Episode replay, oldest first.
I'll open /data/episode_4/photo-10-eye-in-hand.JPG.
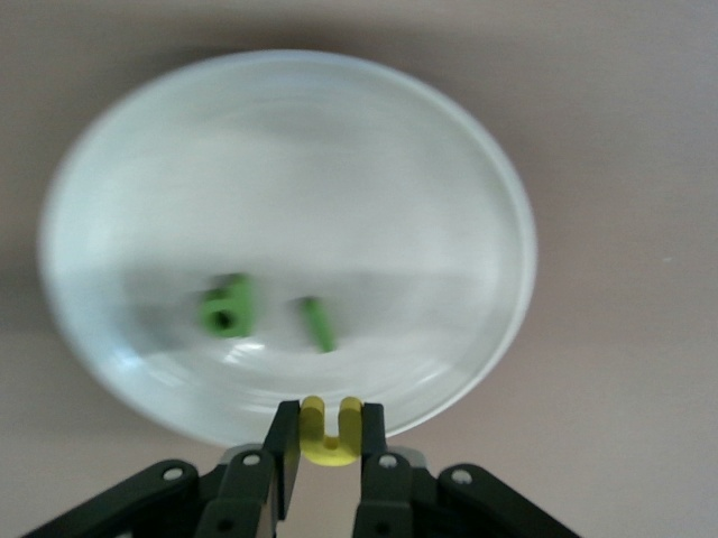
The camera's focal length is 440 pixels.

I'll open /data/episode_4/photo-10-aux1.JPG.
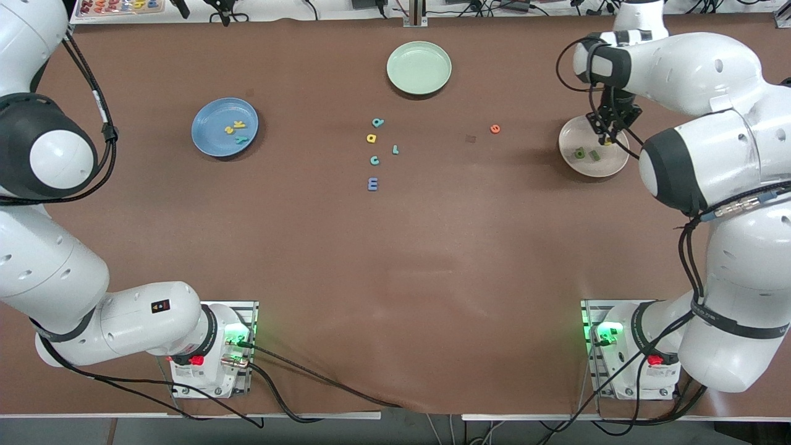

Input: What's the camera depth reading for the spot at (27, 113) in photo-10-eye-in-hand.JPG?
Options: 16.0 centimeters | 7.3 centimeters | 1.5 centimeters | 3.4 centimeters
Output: 16.0 centimeters
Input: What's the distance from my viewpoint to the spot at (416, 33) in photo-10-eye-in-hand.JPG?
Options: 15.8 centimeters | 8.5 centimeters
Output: 15.8 centimeters
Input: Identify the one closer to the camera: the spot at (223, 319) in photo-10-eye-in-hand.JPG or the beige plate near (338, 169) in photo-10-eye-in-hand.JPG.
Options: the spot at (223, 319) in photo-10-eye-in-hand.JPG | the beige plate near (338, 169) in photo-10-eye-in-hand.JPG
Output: the beige plate near (338, 169) in photo-10-eye-in-hand.JPG
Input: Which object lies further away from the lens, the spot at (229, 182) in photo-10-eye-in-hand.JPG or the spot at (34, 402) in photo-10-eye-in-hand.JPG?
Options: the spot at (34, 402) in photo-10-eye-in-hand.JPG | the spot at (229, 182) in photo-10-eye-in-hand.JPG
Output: the spot at (34, 402) in photo-10-eye-in-hand.JPG
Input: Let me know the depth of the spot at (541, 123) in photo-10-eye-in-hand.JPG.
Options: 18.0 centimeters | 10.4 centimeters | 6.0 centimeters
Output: 18.0 centimeters
